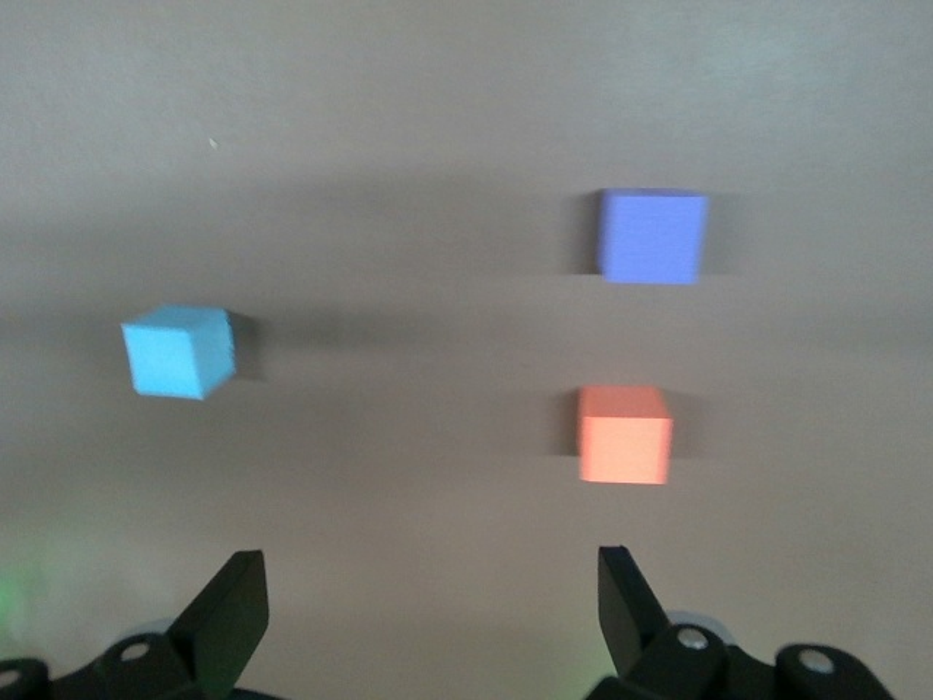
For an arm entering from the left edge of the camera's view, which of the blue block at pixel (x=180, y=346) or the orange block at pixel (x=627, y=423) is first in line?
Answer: the blue block
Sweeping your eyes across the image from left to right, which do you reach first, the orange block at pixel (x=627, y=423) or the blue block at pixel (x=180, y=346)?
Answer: the blue block
